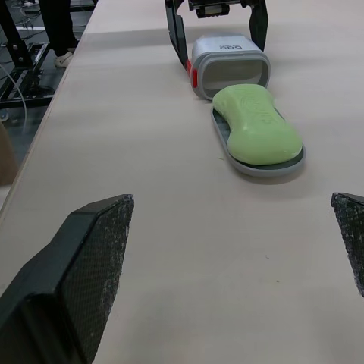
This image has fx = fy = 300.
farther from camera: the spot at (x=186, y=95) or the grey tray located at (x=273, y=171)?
the spot at (x=186, y=95)
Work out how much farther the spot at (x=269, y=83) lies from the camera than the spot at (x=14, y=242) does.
13.6 cm
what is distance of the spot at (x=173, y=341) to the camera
11.7 cm
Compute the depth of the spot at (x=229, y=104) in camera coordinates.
21.9 cm
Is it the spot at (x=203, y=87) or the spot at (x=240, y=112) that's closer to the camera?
the spot at (x=240, y=112)
